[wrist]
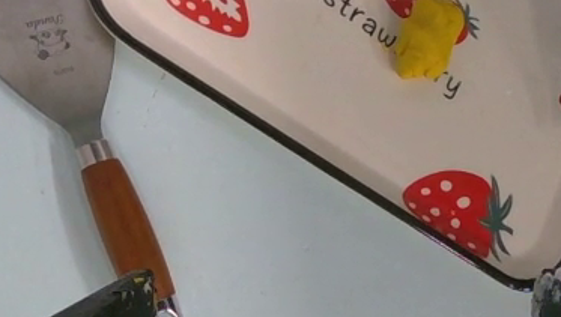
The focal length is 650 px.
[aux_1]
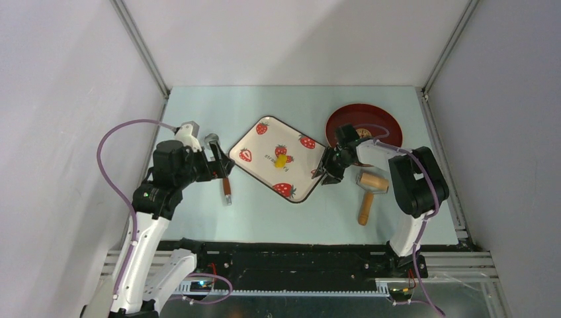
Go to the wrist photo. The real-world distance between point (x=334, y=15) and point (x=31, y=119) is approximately 188 mm.
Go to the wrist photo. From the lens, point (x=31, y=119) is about 353 mm away.
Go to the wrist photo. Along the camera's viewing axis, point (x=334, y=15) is 414 mm out.
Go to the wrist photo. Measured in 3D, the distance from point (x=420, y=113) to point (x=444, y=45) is 46 mm.
